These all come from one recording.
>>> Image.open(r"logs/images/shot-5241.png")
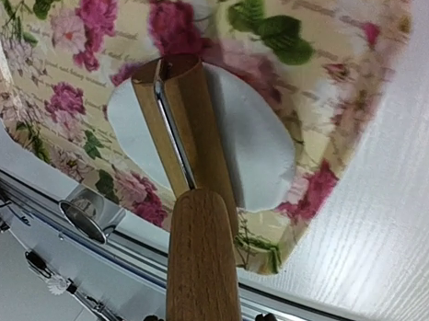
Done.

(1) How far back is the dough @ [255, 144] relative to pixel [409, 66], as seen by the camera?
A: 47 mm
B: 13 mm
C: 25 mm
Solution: A
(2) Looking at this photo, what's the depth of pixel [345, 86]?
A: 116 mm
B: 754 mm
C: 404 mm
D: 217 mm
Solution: A
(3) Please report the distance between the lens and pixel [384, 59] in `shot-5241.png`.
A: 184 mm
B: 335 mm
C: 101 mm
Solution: C
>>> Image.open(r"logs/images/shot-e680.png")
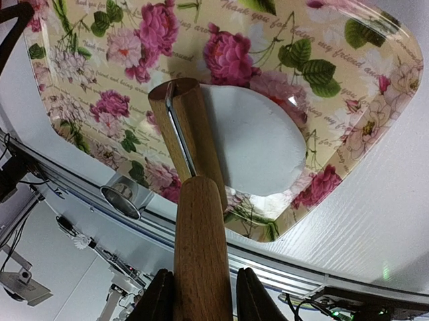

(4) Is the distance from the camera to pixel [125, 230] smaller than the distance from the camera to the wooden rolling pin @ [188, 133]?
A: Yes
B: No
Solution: B
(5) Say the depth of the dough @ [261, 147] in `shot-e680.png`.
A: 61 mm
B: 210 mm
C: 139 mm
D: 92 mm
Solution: C
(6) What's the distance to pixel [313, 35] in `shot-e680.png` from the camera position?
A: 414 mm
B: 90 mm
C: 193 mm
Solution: B
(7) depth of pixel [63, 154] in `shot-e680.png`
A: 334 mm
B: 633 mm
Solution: A
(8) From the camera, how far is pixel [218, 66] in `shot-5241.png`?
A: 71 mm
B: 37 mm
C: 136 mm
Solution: C
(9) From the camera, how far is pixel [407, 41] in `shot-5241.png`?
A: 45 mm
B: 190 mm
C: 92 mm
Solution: C
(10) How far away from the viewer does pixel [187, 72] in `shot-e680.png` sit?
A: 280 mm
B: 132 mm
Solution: B
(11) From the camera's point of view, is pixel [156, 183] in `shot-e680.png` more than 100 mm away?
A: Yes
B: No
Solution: A
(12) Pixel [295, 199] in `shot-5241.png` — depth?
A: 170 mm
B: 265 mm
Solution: A
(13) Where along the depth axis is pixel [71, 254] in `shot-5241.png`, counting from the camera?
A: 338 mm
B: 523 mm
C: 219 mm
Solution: B
